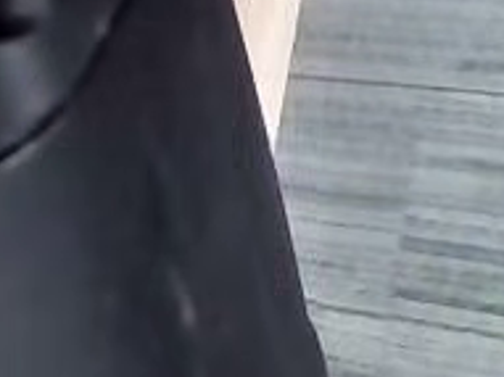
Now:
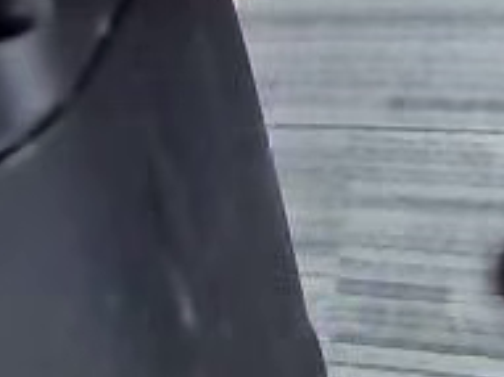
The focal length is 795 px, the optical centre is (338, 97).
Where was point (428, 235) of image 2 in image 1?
[494, 200]
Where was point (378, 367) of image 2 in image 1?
[439, 325]
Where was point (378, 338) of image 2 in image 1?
[440, 297]
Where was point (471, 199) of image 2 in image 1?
out of view
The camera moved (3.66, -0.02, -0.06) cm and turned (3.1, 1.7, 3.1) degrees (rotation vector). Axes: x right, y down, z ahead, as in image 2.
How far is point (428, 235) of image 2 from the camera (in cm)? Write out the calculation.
Match in image 1: (494, 200)
Lens distortion: small
Corrected for the turn = (494, 200) rotated by (-3.1, -1.7, -3.1) degrees = (477, 235)
Shift in x = 477 - 428 = 49 px
Pixels from centre = 477 - 338 = 139 px
Depth = (focal length * move right - pixels from centre * move ahead) / shift = (795 * 3.66 - 139 * (-0.06)) / 49 = (2909.7 - (-8.34)) / 49 = 2918.04 / 49 = 59.6 cm
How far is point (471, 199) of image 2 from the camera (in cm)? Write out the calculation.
Match in image 1: out of view, so can't triangulate
Depth ~ 59.5 cm
